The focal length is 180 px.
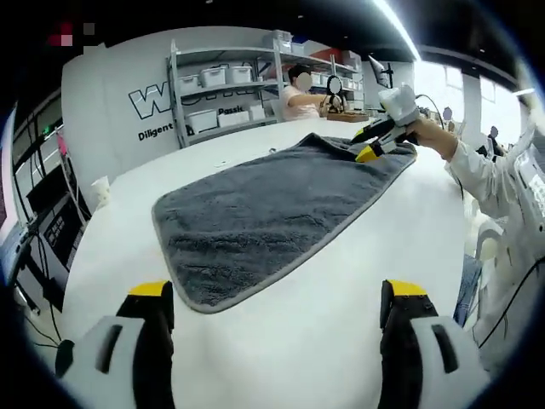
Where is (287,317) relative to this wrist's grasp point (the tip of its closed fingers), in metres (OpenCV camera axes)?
(0.012, 0.044, 0.004)

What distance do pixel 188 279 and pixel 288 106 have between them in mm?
1667

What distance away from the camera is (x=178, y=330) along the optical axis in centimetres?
11.5

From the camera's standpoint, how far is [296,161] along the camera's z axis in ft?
1.417

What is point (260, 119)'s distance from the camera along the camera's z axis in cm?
247.7

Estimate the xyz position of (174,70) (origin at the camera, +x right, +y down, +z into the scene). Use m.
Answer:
(-1.135, -1.507, 1.352)

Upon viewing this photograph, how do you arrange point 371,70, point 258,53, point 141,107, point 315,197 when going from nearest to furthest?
point 315,197 → point 141,107 → point 258,53 → point 371,70

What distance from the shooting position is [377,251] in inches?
6.82

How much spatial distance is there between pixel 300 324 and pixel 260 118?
109.71 inches

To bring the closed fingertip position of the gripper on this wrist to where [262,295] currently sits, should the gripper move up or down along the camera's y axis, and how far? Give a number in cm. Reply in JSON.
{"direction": "down", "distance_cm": 3.3}

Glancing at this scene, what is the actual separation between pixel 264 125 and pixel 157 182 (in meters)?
2.709

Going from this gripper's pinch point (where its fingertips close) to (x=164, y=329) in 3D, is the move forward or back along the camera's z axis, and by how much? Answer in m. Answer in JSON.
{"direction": "back", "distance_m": 0.067}

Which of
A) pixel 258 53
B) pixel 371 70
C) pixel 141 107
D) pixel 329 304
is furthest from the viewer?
pixel 371 70

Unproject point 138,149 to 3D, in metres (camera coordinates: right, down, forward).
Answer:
(-1.909, -0.760, 1.866)

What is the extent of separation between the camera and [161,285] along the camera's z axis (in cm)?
8.5

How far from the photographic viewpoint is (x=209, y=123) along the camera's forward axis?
2113 millimetres

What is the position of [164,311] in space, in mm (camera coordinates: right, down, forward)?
(-59, 57, 69)

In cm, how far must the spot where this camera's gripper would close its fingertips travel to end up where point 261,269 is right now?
5.0

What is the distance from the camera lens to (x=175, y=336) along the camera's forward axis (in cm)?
10.8

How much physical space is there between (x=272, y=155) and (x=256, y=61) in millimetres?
3088

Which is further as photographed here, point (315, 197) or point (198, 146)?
point (198, 146)

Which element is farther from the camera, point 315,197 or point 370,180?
point 370,180

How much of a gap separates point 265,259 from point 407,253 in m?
0.164

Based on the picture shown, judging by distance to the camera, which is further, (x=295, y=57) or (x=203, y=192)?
(x=295, y=57)

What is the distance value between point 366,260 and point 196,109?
2.846 metres

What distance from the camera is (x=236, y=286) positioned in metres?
0.154

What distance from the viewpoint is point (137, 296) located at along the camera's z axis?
0.068 metres
